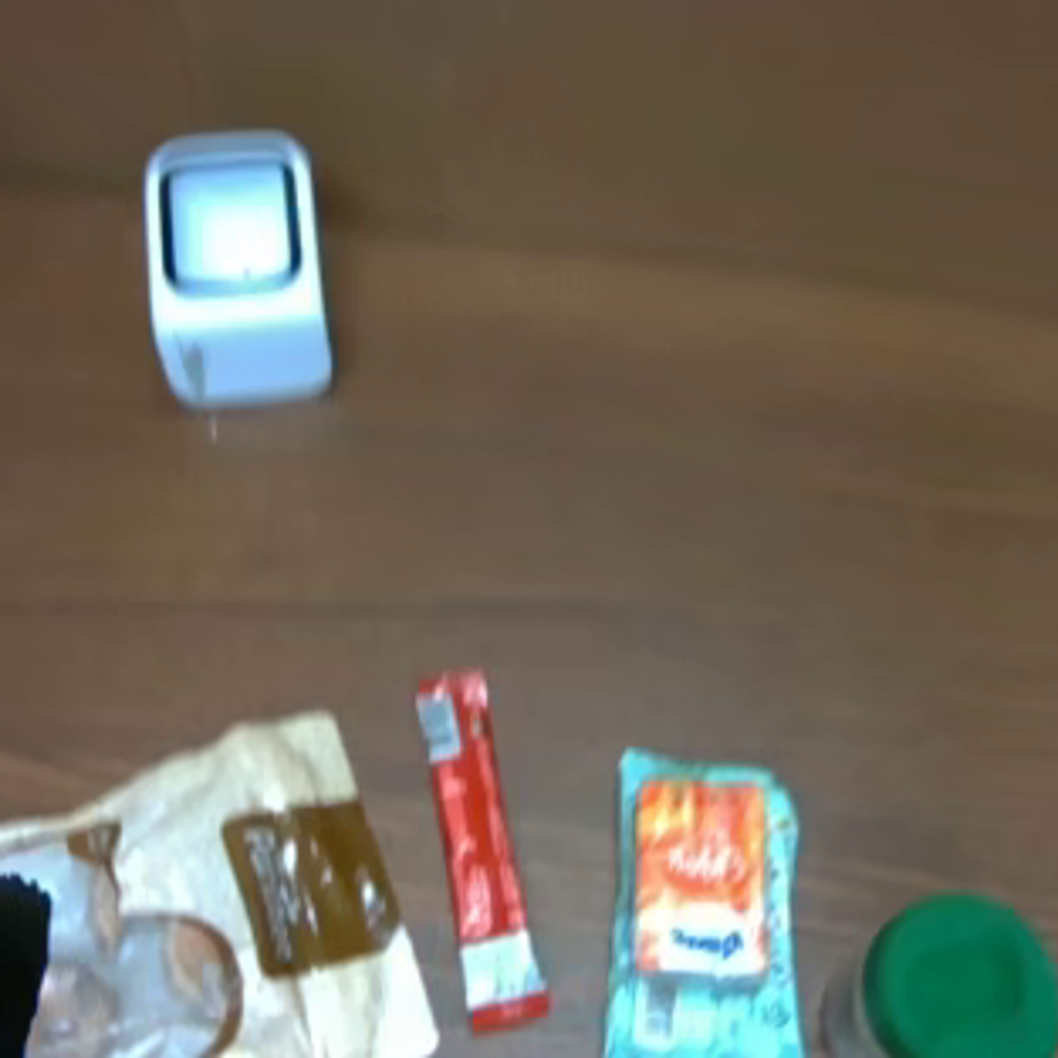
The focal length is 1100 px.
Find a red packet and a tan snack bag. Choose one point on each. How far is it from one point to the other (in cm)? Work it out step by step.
Red packet: pixel (501, 981), depth: about 44.5 cm
Tan snack bag: pixel (231, 985), depth: about 42.4 cm
Gap in the image plane: about 10.4 cm
Depth gap = 44.5 - 42.4 = 2.1 cm
Distance = sqrt(gap in the image plane^2 + depth gap^2) = sqrt(10.4^2 + 2.1^2) = 10.6 cm
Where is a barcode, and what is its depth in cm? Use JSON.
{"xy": [434, 708], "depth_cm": 51.2}
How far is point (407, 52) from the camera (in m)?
0.601
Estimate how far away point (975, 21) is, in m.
0.537
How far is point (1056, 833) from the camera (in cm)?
49.2
